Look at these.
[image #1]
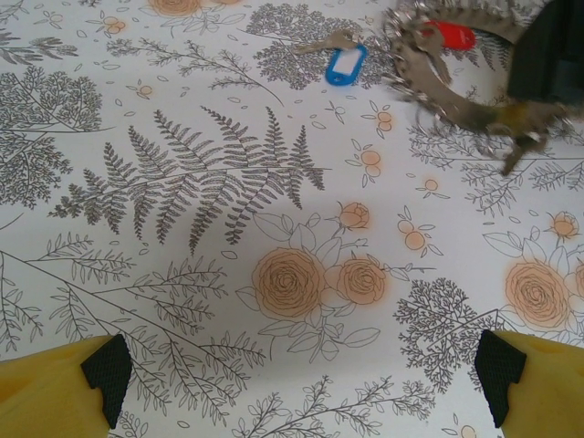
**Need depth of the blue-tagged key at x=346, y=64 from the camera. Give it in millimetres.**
265 mm

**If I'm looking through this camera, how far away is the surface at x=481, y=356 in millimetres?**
92 mm

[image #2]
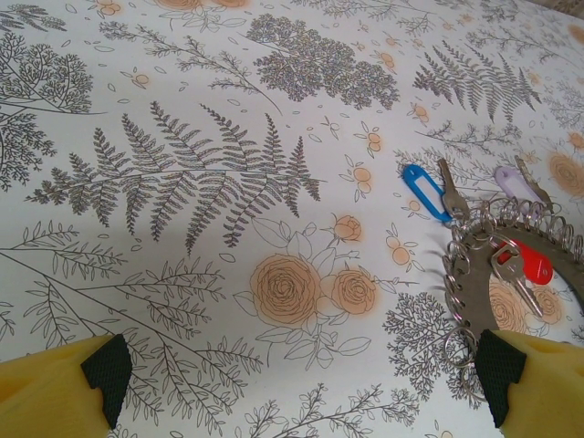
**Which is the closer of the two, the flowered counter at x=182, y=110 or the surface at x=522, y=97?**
The flowered counter at x=182, y=110

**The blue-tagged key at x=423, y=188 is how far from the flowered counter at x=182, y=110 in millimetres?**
174 mm

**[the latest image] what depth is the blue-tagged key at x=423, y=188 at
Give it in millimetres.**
257 mm

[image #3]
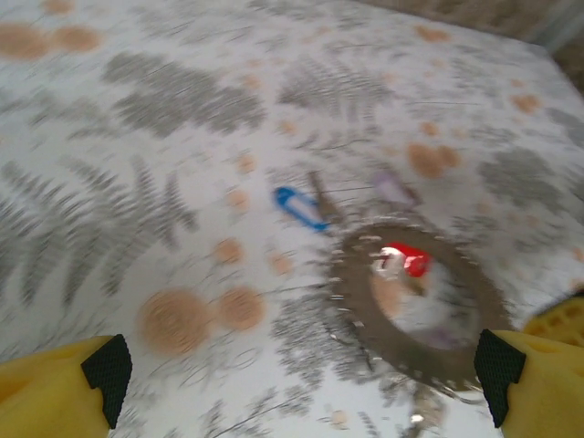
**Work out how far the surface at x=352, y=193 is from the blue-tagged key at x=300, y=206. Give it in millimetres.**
56 mm

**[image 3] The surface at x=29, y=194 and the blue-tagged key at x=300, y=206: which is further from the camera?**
The blue-tagged key at x=300, y=206

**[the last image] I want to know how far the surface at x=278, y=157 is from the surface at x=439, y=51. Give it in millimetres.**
365 mm

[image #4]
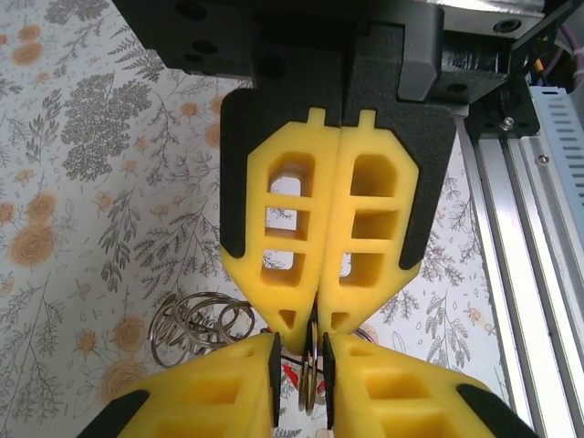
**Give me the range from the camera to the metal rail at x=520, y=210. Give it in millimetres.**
341 mm

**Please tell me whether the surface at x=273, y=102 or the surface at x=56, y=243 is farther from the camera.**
The surface at x=56, y=243

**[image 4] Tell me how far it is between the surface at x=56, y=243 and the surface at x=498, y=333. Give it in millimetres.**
415 mm

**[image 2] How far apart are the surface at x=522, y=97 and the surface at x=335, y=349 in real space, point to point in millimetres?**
324 mm

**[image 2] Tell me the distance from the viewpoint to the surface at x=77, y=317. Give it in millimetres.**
161 mm

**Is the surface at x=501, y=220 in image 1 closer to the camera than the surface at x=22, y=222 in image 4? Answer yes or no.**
Yes

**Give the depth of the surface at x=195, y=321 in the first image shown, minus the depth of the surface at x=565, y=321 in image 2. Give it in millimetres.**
-63 mm

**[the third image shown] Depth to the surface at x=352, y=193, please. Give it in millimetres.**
312 mm

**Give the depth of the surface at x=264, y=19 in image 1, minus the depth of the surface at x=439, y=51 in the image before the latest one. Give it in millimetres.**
-238 mm

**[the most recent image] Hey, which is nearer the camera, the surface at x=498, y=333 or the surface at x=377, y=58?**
The surface at x=377, y=58

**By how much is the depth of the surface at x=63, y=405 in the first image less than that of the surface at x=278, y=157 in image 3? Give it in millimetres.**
231 mm

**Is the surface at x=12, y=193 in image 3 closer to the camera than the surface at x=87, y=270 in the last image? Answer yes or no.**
Yes

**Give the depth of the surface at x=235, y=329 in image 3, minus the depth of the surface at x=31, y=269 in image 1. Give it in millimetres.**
36 mm

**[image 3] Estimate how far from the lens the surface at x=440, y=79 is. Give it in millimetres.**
475 mm

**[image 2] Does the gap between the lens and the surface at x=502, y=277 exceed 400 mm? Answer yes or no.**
No

